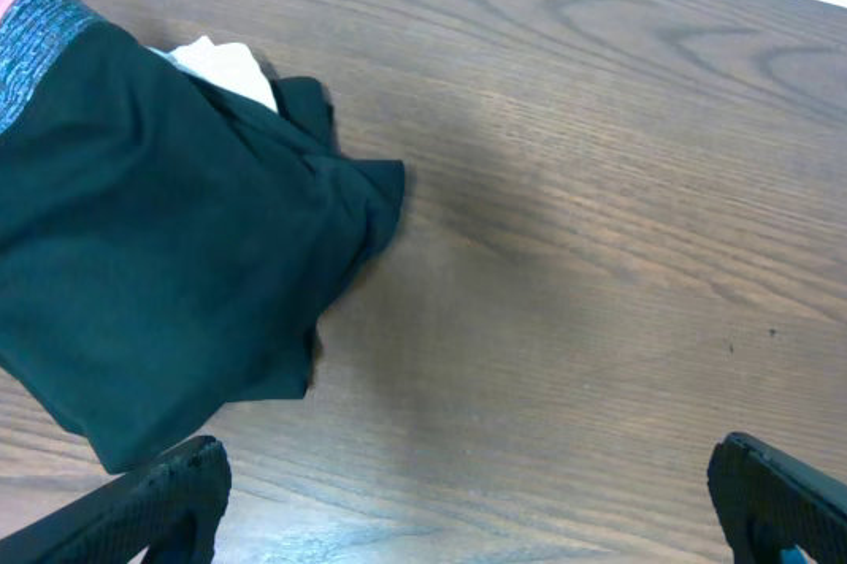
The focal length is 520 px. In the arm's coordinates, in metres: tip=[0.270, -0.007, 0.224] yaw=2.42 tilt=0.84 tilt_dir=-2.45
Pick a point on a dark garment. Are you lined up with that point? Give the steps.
Dark garment: pixel (176, 222)
Spot straight below the gripper: (402, 471)
Offset right in the image ≈ -0.119 m
Offset up in the image ≈ 0.110 m
Image right, in the arm's axes = (cos(yaw), sin(yaw)) = (cos(2.42), sin(2.42)) = (-0.751, 0.661)
Image up, in the arm's axes = (-sin(yaw), cos(yaw)) = (-0.661, -0.751)
Move = offset right · image right + offset up · image up = -0.119 · (-0.751, 0.661) + 0.110 · (-0.661, -0.751) = (0.017, -0.161) m
New position = tip + move = (0.270, -0.007) + (0.017, -0.161) = (0.287, -0.168) m
Distance to move = √(0.017² + (-0.161)²) = 0.162 m
Lined up (within 0.02 m)? 0.162 ≥ 0.02, so no
